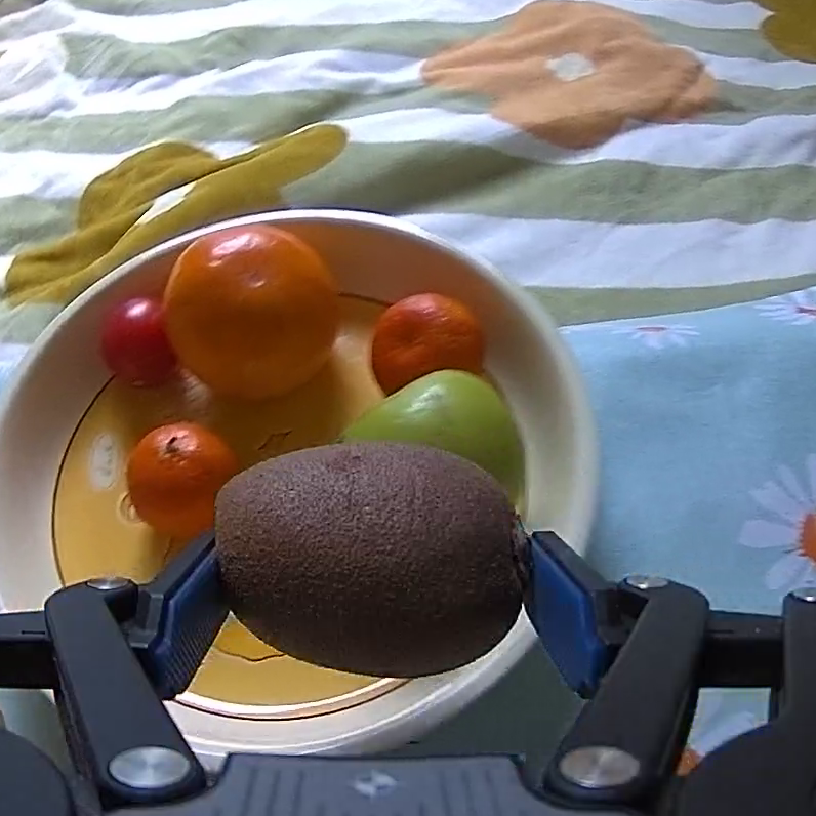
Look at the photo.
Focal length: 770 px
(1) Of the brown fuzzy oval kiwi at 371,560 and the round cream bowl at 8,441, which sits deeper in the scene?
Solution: The round cream bowl
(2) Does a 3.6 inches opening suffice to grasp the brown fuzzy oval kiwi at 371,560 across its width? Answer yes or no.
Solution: Yes
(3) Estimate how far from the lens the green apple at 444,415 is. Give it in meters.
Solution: 0.207 meters
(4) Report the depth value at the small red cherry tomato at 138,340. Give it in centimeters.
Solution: 26.5 centimeters
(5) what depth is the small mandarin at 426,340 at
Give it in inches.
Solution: 9.6 inches
